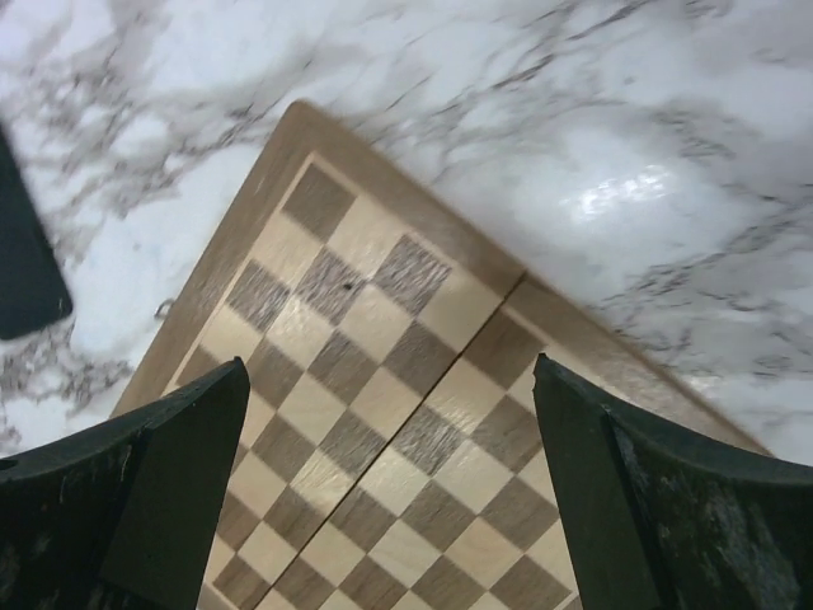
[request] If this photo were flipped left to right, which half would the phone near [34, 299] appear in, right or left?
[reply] right
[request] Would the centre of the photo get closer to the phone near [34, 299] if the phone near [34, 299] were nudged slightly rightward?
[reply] yes
